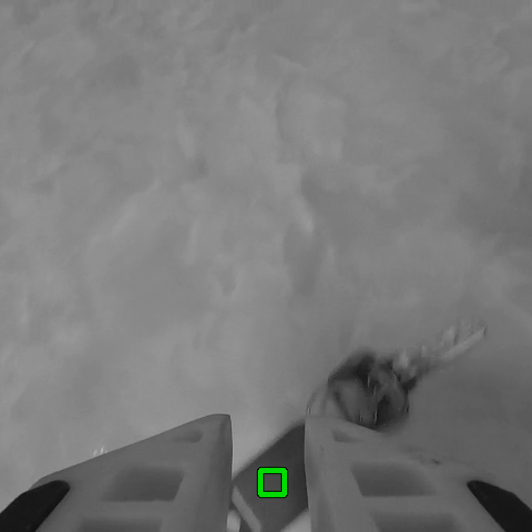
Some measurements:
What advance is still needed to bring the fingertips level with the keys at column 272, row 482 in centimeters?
approx. 2.4cm
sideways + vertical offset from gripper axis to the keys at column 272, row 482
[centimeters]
right: 0.1cm and down: 4.6cm
